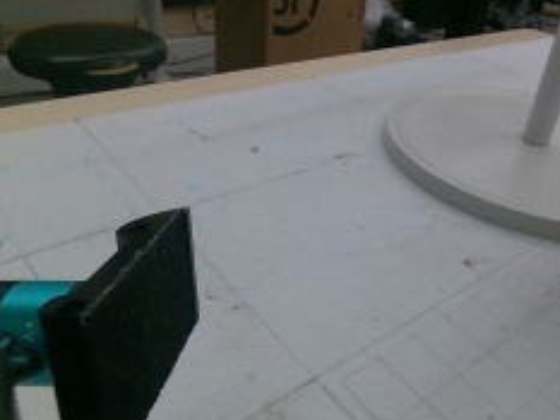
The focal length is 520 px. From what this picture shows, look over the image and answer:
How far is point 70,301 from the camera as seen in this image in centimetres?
7.3

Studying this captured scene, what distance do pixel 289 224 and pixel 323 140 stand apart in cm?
10.3

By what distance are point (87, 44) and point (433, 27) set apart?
7.722 ft

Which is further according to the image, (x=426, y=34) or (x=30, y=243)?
(x=426, y=34)

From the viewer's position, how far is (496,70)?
0.510 metres

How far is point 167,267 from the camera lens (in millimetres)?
96

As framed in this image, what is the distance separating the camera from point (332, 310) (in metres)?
0.219

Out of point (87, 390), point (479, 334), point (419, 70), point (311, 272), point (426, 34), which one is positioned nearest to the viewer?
point (87, 390)

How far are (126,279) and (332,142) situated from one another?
0.927ft

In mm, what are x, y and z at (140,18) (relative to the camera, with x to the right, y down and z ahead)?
(-479, -670, 1882)

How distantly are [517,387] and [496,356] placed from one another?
1.5 cm

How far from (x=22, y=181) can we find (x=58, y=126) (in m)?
0.069

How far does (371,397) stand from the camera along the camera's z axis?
0.601 ft

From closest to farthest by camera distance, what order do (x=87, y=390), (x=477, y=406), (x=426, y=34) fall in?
(x=87, y=390), (x=477, y=406), (x=426, y=34)

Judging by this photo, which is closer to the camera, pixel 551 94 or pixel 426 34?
pixel 551 94

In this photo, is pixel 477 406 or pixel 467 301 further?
pixel 467 301

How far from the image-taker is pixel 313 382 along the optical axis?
18.8 cm

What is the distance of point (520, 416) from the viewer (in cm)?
17.7

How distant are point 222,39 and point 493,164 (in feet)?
5.515

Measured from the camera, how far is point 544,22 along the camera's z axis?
3.138 metres

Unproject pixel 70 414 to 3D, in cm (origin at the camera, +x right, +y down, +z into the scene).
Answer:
(-2.7, 2.7, 7.2)

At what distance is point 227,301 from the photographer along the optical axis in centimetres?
22.2

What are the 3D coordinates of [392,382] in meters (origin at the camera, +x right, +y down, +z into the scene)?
(0.042, 0.064, 0.189)
